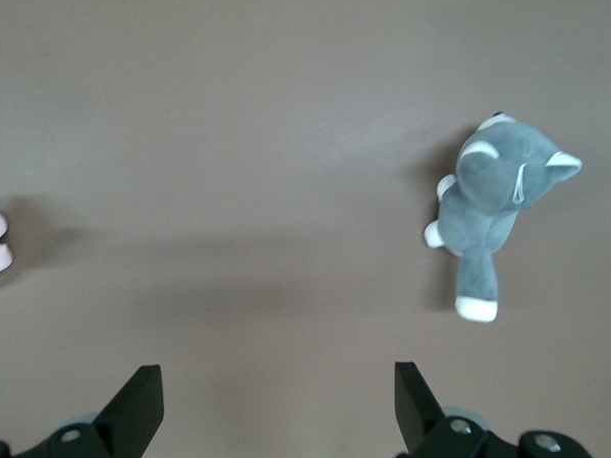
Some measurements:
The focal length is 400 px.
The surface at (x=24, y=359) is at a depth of sixty-six centimetres.
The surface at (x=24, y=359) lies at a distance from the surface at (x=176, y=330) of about twenty-seven centimetres.
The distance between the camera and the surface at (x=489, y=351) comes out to sixty-four centimetres.
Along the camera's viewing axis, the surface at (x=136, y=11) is fifty-eight centimetres out.
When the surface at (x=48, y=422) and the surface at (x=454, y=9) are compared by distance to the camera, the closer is the surface at (x=454, y=9).
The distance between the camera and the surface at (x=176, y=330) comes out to sixty-five centimetres.
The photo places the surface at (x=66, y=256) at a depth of sixty-three centimetres.
